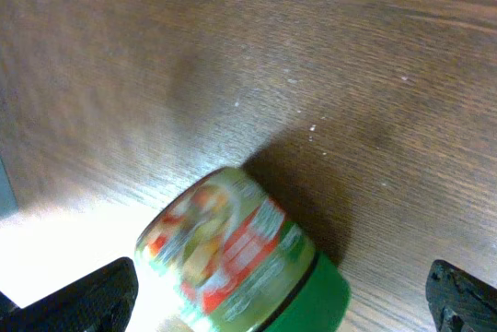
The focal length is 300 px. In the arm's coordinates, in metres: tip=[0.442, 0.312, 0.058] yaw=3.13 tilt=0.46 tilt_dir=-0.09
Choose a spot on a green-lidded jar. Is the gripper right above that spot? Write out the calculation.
Green-lidded jar: pixel (223, 245)
Where the gripper would land: (337, 193)
Error right in the image ≈ -0.033 m
Error up in the image ≈ -0.009 m
Image right, in the arm's axes = (cos(yaw), sin(yaw)) = (cos(3.13), sin(3.13)) = (-1.000, 0.012)
Image up, in the arm's axes = (-sin(yaw), cos(yaw)) = (-0.012, -1.000)
Move = error right × image right + error up × image up = -0.033 × (-1.000, 0.012) + (-0.009) × (-0.012, -1.000) = (0.033, 0.009) m
New position = tip + move = (0.442, 0.312) + (0.033, 0.009) = (0.475, 0.321) m
Length of the move = √(0.033² + 0.009²) = 0.034 m
Lined up (within 0.02 m)? 0.034 ≥ 0.02, so no
